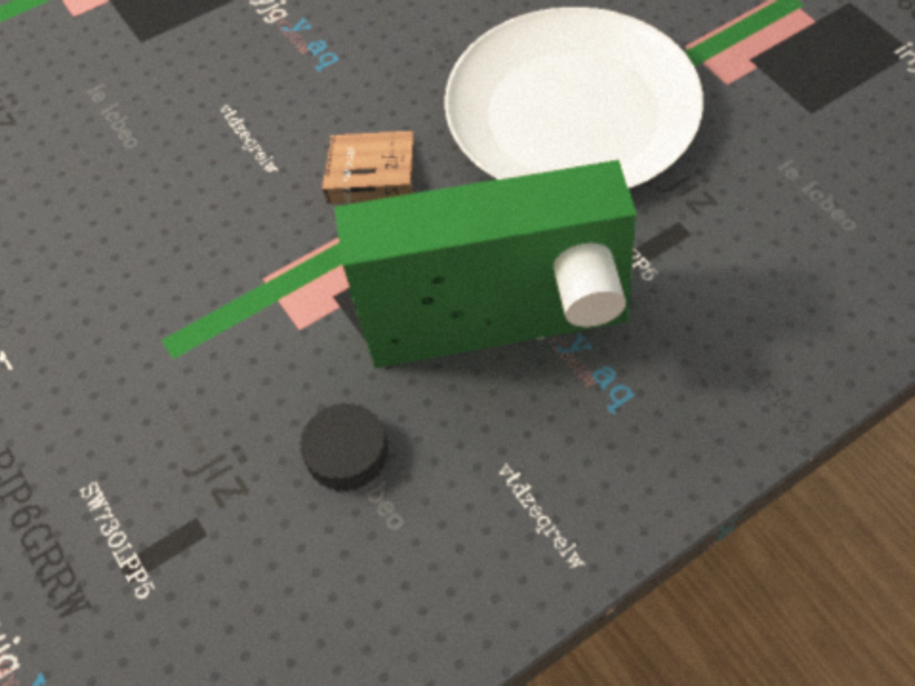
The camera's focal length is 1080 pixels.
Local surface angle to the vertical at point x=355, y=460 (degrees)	89
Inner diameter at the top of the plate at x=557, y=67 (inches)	7
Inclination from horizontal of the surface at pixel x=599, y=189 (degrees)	0
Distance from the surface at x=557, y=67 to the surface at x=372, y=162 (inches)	7
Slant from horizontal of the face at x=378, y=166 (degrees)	15
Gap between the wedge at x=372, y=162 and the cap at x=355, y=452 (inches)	7
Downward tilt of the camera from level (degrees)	58
